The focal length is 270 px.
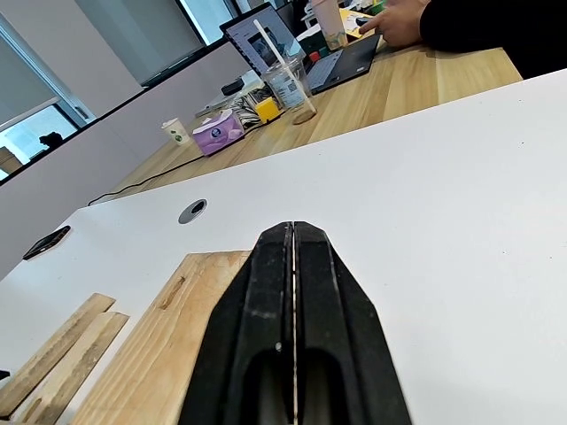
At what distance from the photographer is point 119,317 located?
1.142ft

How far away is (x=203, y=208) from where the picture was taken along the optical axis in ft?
1.581

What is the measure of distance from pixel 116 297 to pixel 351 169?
15.09 inches

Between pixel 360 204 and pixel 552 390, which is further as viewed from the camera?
pixel 360 204

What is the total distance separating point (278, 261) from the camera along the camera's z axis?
70mm

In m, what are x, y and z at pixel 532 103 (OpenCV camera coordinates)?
(0.262, -0.129, 0.286)

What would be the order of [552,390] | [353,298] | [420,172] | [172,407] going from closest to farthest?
[353,298]
[552,390]
[172,407]
[420,172]

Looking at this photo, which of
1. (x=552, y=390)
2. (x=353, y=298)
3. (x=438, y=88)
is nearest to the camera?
(x=353, y=298)

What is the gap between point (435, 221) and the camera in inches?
9.27

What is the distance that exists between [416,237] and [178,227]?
15.39 inches

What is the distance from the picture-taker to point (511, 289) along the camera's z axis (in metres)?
0.171

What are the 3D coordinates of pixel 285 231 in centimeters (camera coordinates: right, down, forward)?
(-0.1, 0.3, 8.3)

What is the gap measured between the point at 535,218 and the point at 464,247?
0.053m

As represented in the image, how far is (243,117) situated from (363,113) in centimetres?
41.1

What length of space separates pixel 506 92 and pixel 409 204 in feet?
0.674

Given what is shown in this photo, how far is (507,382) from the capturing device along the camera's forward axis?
5.48 inches

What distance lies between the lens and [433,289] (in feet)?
0.633

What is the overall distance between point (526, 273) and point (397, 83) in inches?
18.28

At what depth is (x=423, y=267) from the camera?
210 mm

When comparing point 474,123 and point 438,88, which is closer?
point 474,123

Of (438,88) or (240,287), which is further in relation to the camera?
(438,88)

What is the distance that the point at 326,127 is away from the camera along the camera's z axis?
0.541 m

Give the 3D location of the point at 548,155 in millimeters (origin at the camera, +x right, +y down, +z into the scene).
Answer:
(226, -58, 231)
